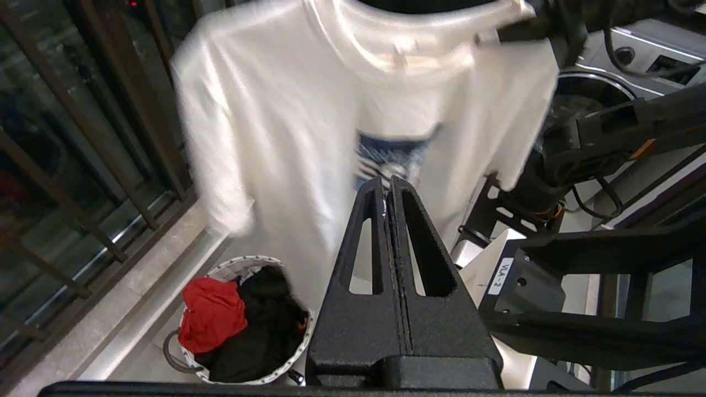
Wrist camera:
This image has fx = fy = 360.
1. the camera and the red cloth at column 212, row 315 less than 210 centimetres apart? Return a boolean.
true
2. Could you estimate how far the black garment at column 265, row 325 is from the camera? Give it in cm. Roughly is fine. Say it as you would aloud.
one hundred centimetres
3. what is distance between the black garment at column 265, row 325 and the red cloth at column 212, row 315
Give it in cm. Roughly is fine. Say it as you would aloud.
fifteen centimetres
